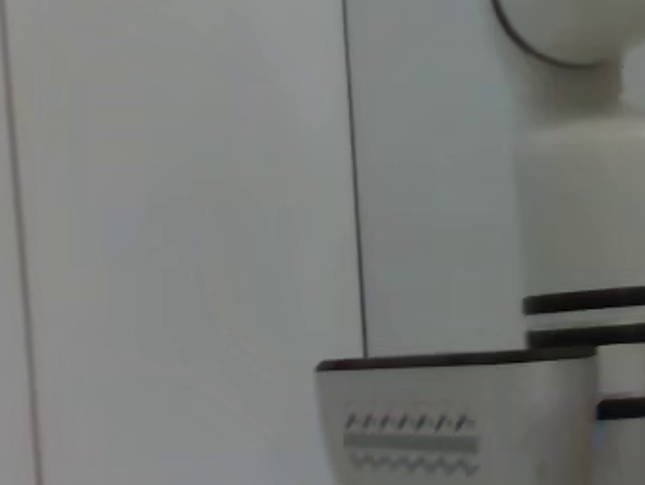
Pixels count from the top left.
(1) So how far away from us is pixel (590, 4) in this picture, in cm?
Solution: It's roughly 40.7 cm from the lens.
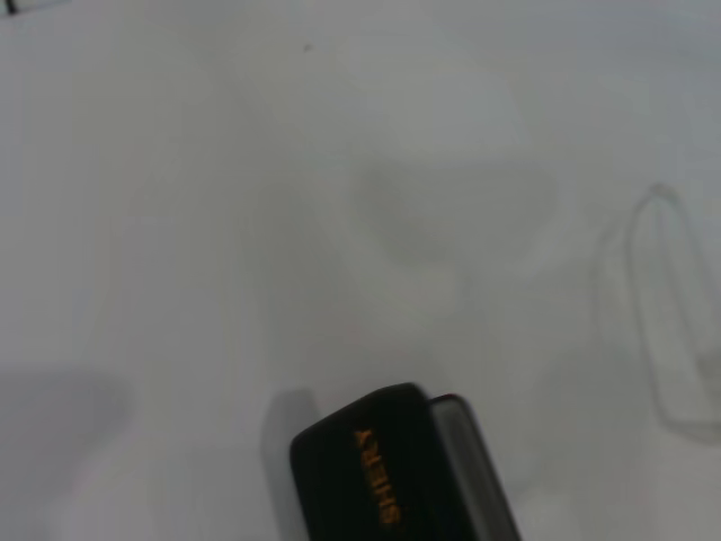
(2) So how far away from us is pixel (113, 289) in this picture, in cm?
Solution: It's roughly 29.2 cm from the lens.
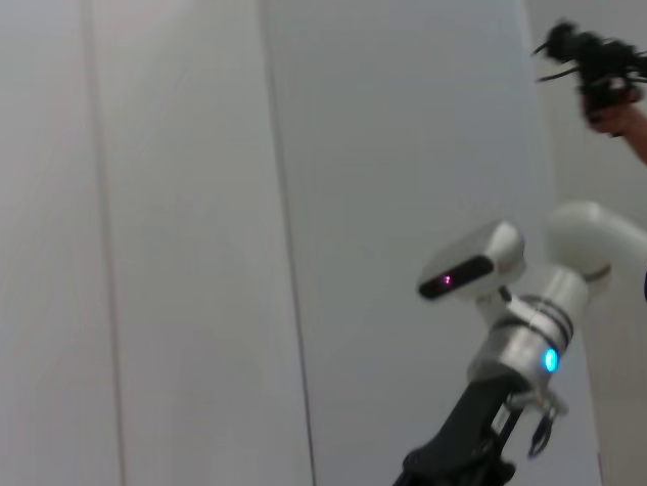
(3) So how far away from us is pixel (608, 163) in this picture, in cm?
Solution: It's roughly 181.5 cm from the lens.
